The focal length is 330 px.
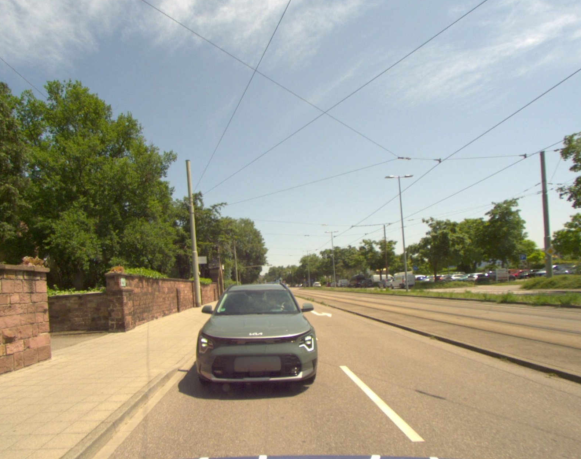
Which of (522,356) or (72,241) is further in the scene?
(72,241)

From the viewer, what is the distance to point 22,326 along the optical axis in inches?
228

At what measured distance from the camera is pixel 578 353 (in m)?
6.66

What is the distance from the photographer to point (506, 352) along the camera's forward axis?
7048 millimetres

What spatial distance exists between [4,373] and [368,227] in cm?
2308

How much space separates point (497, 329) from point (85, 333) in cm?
1342

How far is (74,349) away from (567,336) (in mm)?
12847

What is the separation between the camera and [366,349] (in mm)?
8011

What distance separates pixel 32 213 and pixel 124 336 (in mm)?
19273

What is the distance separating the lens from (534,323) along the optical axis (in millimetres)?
10598

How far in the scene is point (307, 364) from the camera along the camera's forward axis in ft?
14.4

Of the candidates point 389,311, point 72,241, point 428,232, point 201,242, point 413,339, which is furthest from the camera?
point 428,232

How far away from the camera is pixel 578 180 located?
20.0m

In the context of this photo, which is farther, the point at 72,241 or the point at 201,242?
the point at 201,242

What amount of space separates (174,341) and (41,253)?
1245 inches

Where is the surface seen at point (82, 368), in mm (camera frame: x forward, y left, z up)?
(6157, 4312, -2836)

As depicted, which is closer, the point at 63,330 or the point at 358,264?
the point at 63,330

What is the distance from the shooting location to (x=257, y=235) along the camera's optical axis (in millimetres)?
77423

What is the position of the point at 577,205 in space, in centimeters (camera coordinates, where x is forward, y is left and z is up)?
(2241, -1722, 119)

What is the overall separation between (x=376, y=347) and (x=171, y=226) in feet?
107

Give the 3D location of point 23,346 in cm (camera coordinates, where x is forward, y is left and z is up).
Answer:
(571, 515, -221)

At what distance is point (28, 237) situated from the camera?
30012 millimetres

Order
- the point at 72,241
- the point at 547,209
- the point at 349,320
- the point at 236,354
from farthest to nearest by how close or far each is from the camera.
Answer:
the point at 547,209
the point at 72,241
the point at 349,320
the point at 236,354
